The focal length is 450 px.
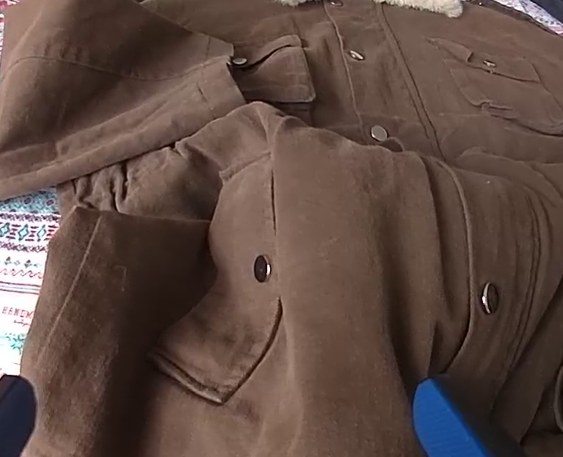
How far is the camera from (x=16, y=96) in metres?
0.294

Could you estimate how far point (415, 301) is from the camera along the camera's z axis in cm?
18.1

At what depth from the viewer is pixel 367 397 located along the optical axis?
0.154m

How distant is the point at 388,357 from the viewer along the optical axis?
160mm

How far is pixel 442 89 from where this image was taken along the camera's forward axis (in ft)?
1.317

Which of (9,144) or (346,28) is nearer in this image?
(9,144)

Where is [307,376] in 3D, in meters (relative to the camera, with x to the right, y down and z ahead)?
(0.011, 0.056, 0.165)

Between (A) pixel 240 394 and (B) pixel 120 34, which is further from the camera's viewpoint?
(B) pixel 120 34

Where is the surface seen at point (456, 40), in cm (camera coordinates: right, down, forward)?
(20.8, -21.8, 46.6)

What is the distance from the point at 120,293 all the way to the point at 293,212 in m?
0.095

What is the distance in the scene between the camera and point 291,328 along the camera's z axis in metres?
0.184

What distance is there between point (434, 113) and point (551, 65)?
223 mm

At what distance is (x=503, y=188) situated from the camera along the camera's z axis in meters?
0.240

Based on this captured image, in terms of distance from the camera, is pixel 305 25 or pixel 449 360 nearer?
pixel 449 360

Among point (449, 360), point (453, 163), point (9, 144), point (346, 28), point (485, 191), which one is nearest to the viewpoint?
point (449, 360)

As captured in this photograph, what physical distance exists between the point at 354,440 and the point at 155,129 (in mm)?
249

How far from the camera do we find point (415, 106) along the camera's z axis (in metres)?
0.395

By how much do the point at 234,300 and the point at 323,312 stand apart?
8.4 cm

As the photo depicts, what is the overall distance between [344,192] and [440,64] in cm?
30.3

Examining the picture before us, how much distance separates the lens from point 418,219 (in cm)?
20.5

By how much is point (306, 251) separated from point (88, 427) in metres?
0.130

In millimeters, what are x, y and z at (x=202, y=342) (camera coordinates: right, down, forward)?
(-41, 60, 230)

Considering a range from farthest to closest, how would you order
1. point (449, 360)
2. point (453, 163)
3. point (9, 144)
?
point (453, 163)
point (9, 144)
point (449, 360)
